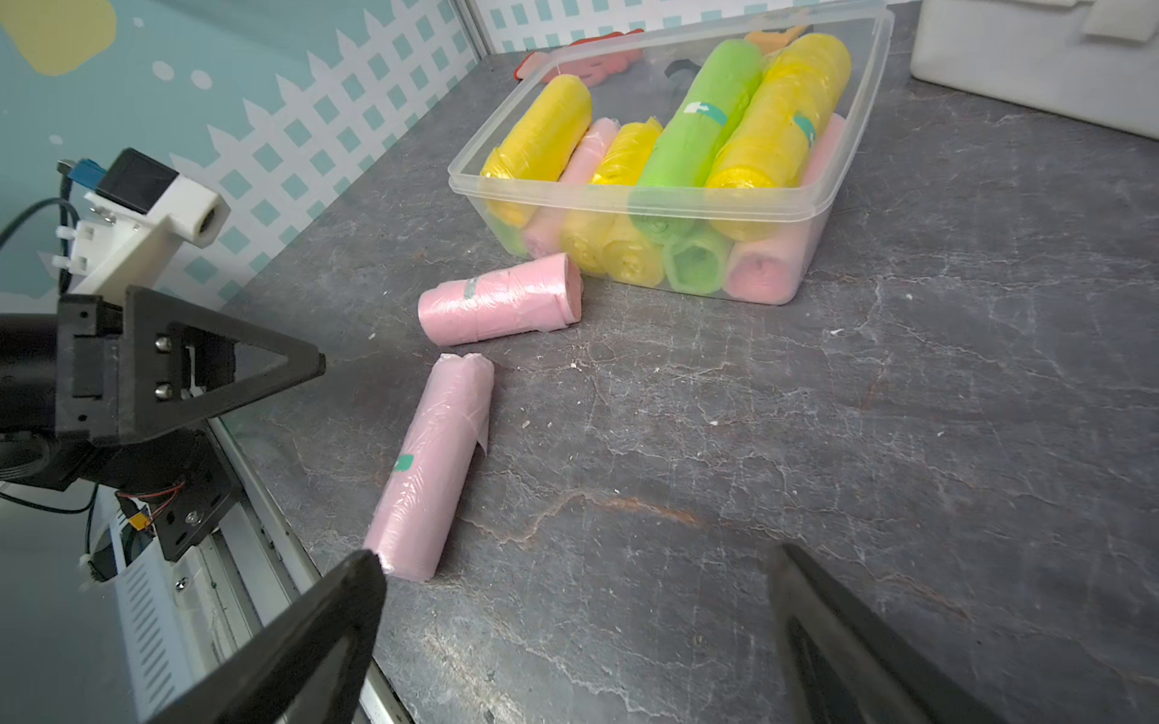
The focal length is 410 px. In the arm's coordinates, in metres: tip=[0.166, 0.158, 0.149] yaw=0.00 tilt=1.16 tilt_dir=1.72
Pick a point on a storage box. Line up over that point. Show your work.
Storage box: at (770, 217)
Going straight down, the gripper lands at: (668, 644)
Error right in the picture ≈ 0.091 m
Error up in the picture ≈ 0.165 m
Picture right, in the arm's axes = (cos(yaw), sin(yaw)) = (cos(0.00), sin(0.00)) = (1.000, 0.000)
Picture up, in the arm's axes = (-sin(yaw), cos(yaw)) = (0.000, 1.000)
Move = error right × picture right + error up × picture up = 0.091 × (1.000, 0.000) + 0.165 × (0.000, 1.000) = (0.091, 0.165) m
New position = tip + move = (0.166, 0.158) + (0.091, 0.165) = (0.257, 0.323) m
Distance to move = √(0.091² + 0.165²) = 0.188 m
Lined up before the move (within 0.02 m)? 0.188 ≥ 0.02, so no
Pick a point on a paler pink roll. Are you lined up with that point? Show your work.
Paler pink roll: at (412, 521)
Going straight down, the gripper lands at: (668, 644)
Error right in the picture ≈ -0.138 m
Error up in the picture ≈ 0.057 m
Picture right, in the arm's axes = (cos(yaw), sin(yaw)) = (cos(0.00), sin(0.00)) = (1.000, 0.000)
Picture up, in the arm's axes = (-sin(yaw), cos(yaw)) = (0.000, 1.000)
Move = error right × picture right + error up × picture up = -0.138 × (1.000, 0.000) + 0.057 × (0.000, 1.000) = (-0.138, 0.057) m
New position = tip + move = (0.166, 0.158) + (-0.138, 0.057) = (0.028, 0.215) m
Distance to move = √((-0.138)² + 0.057²) = 0.149 m
Lined up (within 0.02 m)? 0.149 ≥ 0.02, so no
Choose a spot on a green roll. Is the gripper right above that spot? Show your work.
Green roll: at (694, 257)
Going straight down, the gripper lands at: (668, 644)
Error right in the picture ≈ 0.053 m
Error up in the picture ≈ 0.200 m
Picture right, in the arm's axes = (cos(yaw), sin(yaw)) = (cos(0.00), sin(0.00)) = (1.000, 0.000)
Picture up, in the arm's axes = (-sin(yaw), cos(yaw)) = (0.000, 1.000)
Move = error right × picture right + error up × picture up = 0.053 × (1.000, 0.000) + 0.200 × (0.000, 1.000) = (0.053, 0.200) m
New position = tip + move = (0.166, 0.158) + (0.053, 0.200) = (0.219, 0.358) m
Distance to move = √(0.053² + 0.200²) = 0.207 m
Lined up (within 0.02 m)? 0.207 ≥ 0.02, so no
